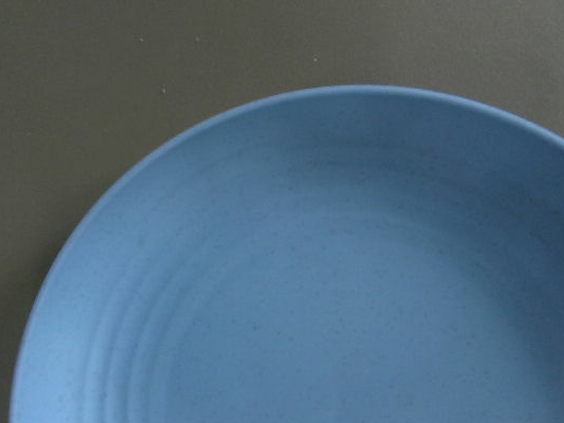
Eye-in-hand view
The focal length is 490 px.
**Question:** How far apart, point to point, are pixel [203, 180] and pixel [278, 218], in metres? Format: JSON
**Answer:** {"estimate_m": 0.031}

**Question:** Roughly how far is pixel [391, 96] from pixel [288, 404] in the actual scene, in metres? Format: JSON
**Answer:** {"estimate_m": 0.112}

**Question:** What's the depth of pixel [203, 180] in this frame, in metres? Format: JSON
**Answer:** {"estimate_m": 0.170}

